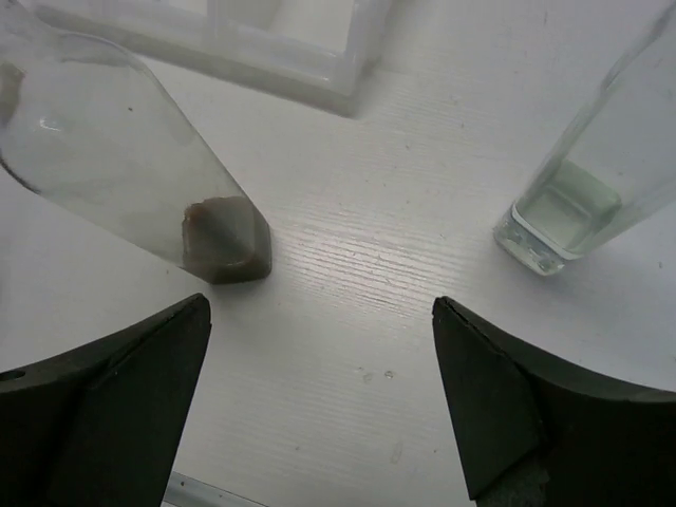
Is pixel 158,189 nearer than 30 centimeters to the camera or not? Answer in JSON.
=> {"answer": true}
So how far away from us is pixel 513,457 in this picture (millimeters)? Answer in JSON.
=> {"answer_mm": 82}
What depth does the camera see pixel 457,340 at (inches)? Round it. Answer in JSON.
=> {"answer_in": 5}
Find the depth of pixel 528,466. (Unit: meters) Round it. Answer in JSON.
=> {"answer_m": 0.08}
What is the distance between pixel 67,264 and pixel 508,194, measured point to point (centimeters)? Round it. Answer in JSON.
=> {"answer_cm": 36}
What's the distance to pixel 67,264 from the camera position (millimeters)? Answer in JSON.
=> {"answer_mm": 339}
